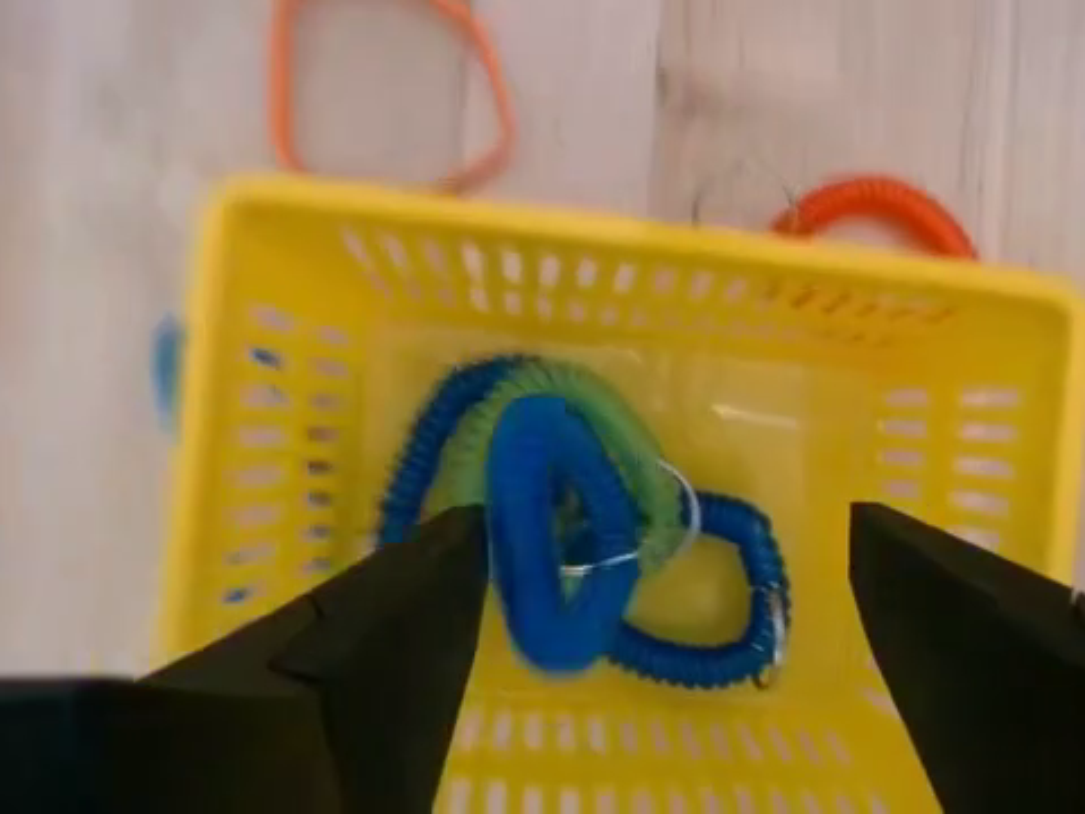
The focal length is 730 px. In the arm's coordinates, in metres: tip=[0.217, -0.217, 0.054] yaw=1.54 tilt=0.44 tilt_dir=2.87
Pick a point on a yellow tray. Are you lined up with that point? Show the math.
Yellow tray: pixel (839, 374)
Spot straight below the gripper: (643, 526)
Offset right in the image ≈ 0.055 m
Offset up in the image ≈ 0.035 m
Image right, in the arm's axes = (cos(yaw), sin(yaw)) = (cos(1.54), sin(1.54)) = (0.031, 1.000)
Image up, in the arm's axes = (-sin(yaw), cos(yaw)) = (-1.000, 0.031)
Move = offset right · image right + offset up · image up = 0.055 · (0.031, 1.000) + 0.035 · (-1.000, 0.031) = (-0.033, 0.056) m
New position = tip + move = (0.217, -0.217) + (-0.033, 0.056) = (0.184, -0.161) m
Length of the move = √((-0.033)² + 0.056²) = 0.065 m
Lined up (within 0.02 m)? 0.065 ≥ 0.02, so no
